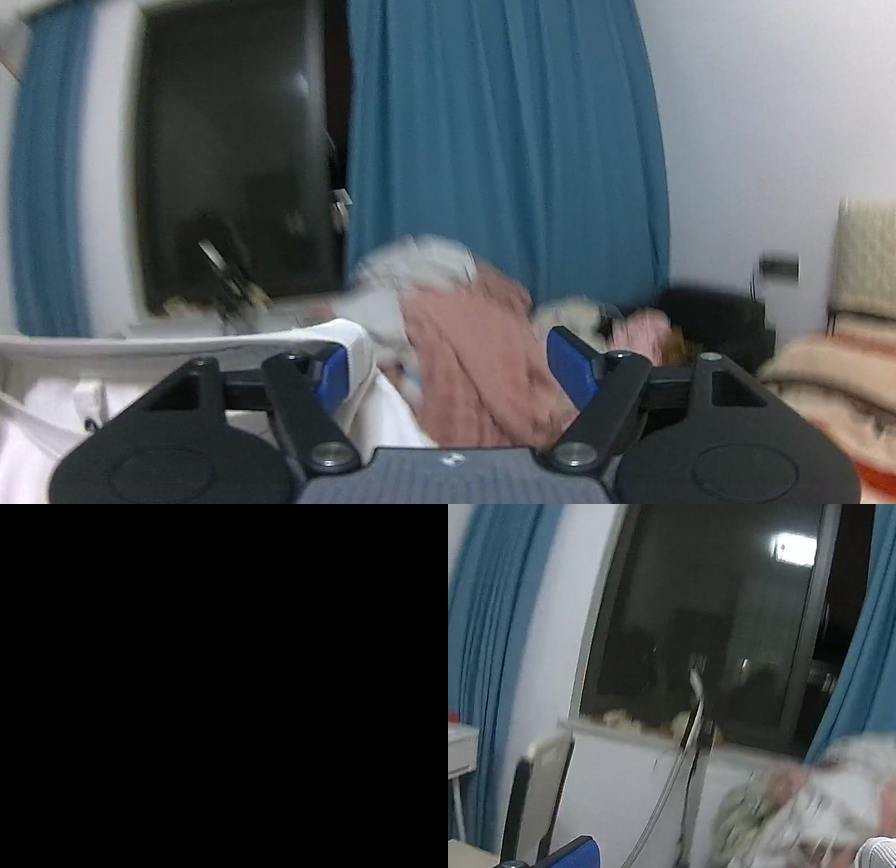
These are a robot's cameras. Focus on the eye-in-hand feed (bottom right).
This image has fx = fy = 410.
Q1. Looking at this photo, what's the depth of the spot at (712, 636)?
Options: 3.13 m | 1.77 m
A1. 1.77 m

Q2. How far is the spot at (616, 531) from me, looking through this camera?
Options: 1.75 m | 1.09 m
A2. 1.75 m

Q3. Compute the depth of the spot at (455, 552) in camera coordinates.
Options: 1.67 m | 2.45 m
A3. 1.67 m

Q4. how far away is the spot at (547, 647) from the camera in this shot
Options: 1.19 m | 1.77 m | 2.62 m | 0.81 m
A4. 1.77 m

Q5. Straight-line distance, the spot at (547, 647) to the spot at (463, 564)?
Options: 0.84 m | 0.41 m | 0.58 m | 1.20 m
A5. 0.58 m

